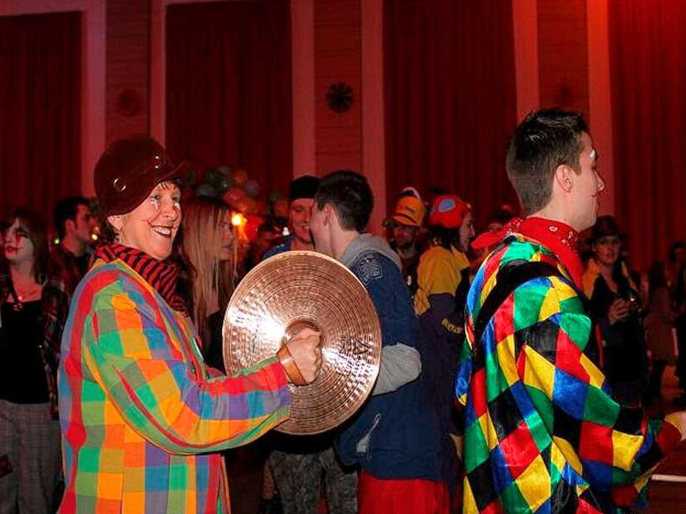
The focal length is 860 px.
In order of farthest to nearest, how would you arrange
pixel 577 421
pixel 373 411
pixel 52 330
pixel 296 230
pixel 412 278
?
1. pixel 412 278
2. pixel 296 230
3. pixel 52 330
4. pixel 373 411
5. pixel 577 421

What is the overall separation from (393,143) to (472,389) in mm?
10769

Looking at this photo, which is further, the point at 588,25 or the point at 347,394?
the point at 588,25

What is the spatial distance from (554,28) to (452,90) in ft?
5.49

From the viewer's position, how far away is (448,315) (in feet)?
15.6

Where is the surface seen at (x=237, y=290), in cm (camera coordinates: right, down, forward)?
(-27, 9, 223)

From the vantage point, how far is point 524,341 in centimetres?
177

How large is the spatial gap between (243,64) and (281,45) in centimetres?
63

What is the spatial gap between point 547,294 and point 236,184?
8.58m

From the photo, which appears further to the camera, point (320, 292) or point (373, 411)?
point (373, 411)

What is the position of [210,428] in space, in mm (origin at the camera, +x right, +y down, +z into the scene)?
(-261, 338, 1679)

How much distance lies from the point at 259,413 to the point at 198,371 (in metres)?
0.23

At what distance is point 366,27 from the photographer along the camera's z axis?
1261 centimetres

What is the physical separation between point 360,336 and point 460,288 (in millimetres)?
2789

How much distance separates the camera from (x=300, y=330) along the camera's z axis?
2.15 m

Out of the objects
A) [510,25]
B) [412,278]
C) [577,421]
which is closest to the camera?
[577,421]

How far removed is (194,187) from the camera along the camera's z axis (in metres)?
8.71

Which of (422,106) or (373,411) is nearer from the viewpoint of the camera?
(373,411)

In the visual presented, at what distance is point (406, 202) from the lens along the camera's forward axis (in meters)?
6.02

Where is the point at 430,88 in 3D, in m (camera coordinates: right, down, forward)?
(1.25, -2.43, 12.51)

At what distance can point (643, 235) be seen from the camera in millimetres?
12376

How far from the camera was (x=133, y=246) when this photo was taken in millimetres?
1940

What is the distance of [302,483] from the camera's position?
370 centimetres
